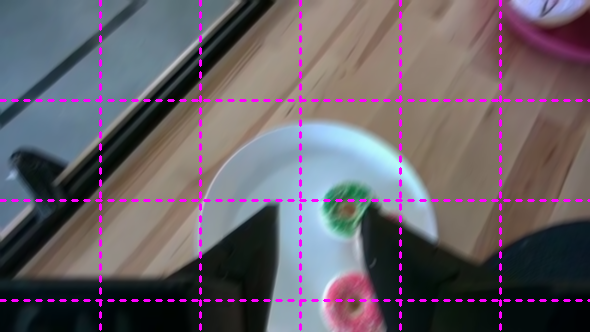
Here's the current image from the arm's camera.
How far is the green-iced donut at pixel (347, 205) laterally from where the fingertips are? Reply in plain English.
I'd say 3.4 centimetres right.
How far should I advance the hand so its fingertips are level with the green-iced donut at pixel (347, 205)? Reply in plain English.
The green-iced donut at pixel (347, 205) is 14.6 centimetres ahead.
